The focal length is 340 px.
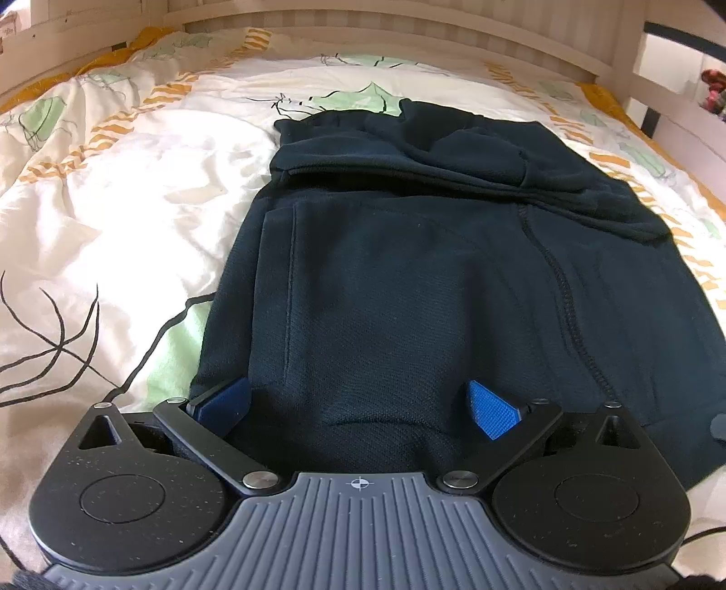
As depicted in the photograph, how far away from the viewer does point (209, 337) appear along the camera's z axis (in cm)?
13.8

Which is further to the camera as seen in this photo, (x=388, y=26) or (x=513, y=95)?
(x=388, y=26)

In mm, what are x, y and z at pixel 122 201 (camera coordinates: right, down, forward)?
(-201, -86, 226)

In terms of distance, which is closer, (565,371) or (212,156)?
(565,371)

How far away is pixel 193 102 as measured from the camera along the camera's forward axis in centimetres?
43.5

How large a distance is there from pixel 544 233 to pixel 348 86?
1.607ft

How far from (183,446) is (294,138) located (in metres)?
0.302

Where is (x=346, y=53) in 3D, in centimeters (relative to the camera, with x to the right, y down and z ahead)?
(-3.5, -71.7, 78.4)

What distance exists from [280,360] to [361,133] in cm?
28.0

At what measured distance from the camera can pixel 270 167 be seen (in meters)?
0.248

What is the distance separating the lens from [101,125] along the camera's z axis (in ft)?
1.205

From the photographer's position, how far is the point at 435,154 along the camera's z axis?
10.61 inches

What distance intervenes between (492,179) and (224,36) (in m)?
1.161

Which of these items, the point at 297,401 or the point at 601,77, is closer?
the point at 297,401

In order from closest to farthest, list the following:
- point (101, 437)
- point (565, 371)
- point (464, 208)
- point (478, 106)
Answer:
point (101, 437) → point (565, 371) → point (464, 208) → point (478, 106)

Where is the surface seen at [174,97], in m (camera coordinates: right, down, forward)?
(-0.353, -0.391, 0.487)

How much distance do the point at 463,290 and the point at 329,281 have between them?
0.071 meters

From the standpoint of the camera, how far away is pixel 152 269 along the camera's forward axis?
168mm

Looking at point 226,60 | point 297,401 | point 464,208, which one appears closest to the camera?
point 297,401

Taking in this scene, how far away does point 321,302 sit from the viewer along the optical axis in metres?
0.164

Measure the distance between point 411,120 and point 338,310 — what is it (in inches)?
8.99

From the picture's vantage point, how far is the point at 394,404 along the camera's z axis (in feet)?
0.394

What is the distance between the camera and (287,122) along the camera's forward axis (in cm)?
32.5
